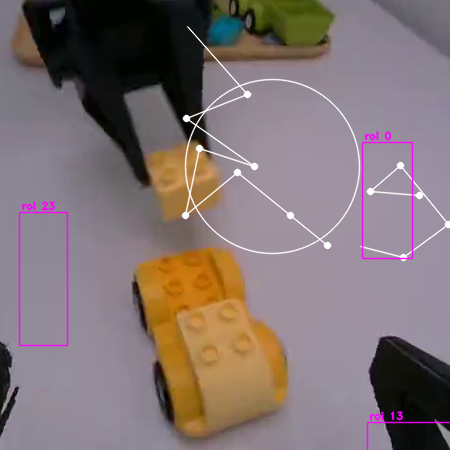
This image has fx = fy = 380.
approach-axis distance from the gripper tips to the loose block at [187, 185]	11 cm
